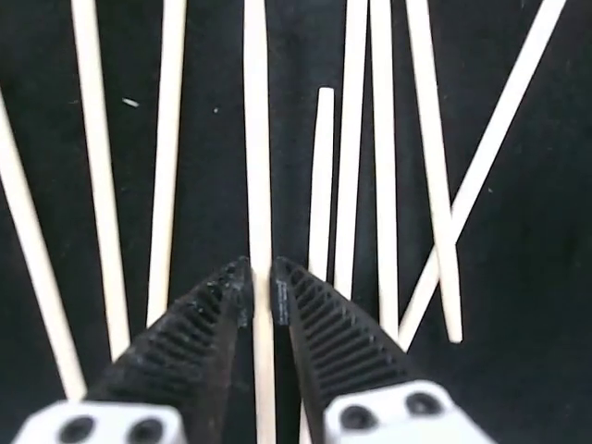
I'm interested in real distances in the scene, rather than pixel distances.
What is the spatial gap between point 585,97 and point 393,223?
2.95 inches

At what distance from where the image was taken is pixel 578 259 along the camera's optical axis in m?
0.150

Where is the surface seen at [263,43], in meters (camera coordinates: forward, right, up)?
(0.124, -0.008, 0.051)

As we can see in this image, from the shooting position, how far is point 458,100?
0.135 m

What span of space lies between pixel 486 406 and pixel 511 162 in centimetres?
9.1

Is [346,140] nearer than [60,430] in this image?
No

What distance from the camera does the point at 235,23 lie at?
0.122 meters

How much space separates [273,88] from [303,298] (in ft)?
0.207

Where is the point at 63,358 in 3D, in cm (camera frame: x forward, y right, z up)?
(13.6, -7.3, -4.6)

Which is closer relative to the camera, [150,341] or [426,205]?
[150,341]

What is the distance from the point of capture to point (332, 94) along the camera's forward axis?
12.9cm

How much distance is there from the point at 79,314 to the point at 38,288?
0.015m

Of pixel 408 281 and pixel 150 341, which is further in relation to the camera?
pixel 408 281

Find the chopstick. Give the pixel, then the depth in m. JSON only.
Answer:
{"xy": [256, 138], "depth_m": 0.130}

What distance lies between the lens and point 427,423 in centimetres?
7.2

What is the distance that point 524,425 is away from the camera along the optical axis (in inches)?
6.36

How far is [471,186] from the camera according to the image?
0.139 meters

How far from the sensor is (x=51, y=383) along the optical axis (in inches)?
5.50
